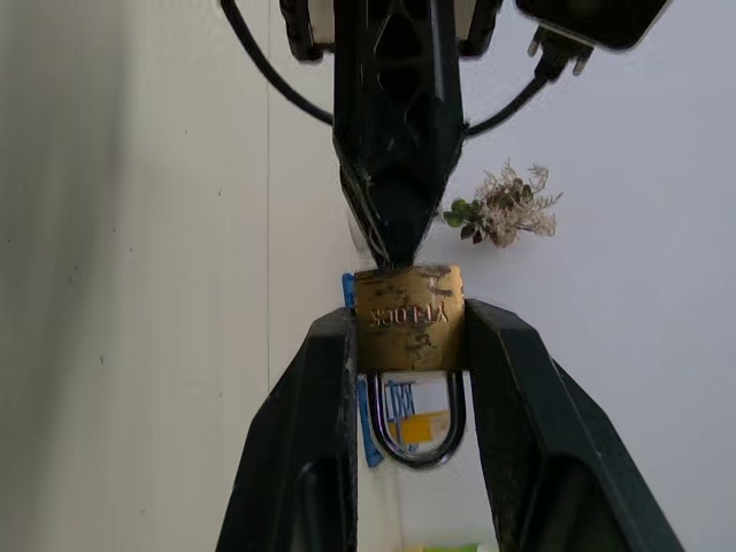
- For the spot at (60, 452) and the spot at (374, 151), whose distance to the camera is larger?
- The spot at (60, 452).
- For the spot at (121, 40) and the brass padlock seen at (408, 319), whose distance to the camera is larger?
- The spot at (121, 40).
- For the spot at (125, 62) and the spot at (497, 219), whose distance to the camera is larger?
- The spot at (497, 219).
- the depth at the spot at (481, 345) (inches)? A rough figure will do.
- 3 inches.
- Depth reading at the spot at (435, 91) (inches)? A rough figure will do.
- 4 inches.
